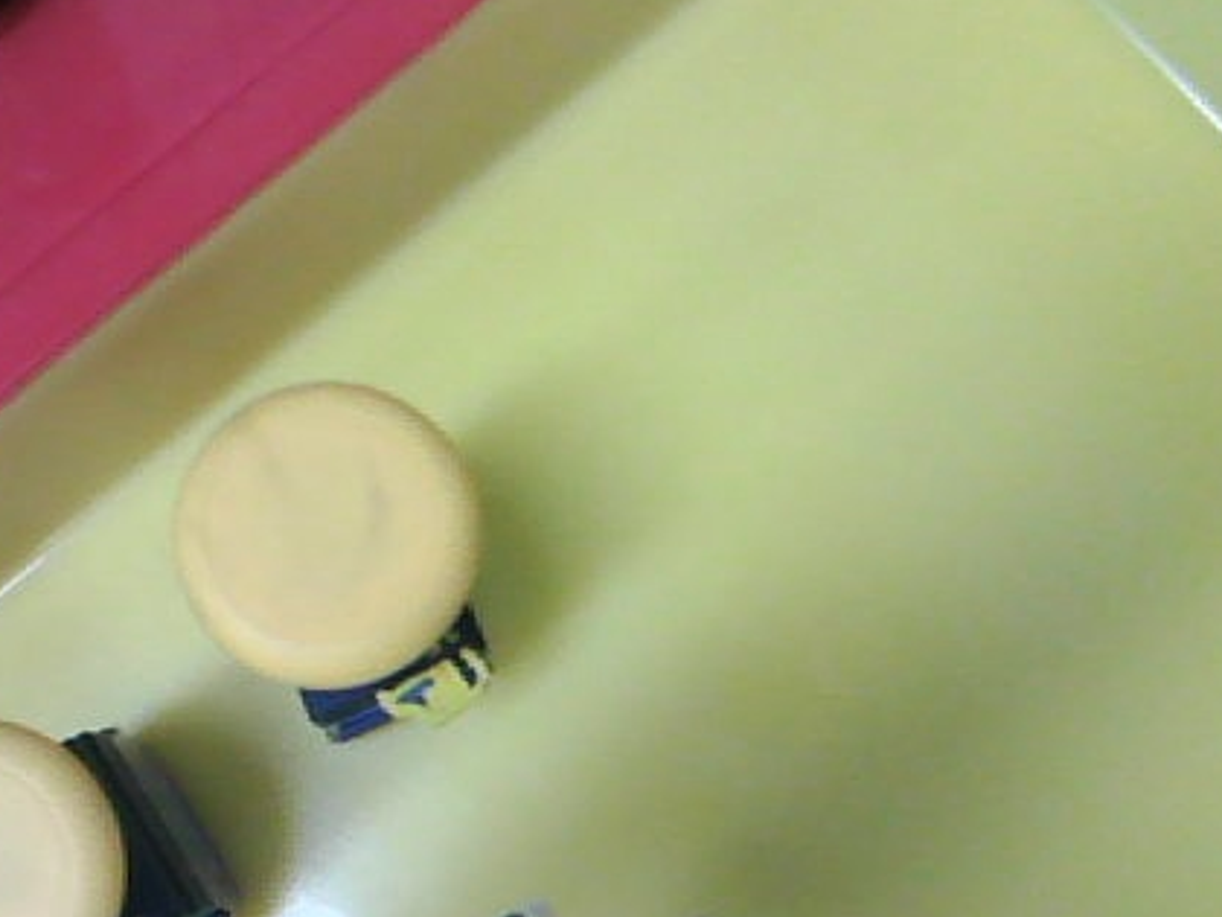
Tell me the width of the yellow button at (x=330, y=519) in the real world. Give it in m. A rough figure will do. Roughly 0.04 m
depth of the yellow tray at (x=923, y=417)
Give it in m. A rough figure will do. Roughly 0.25 m
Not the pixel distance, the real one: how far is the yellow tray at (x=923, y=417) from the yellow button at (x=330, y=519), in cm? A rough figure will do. Roughly 12 cm
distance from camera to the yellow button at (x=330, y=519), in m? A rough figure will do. Roughly 0.18 m
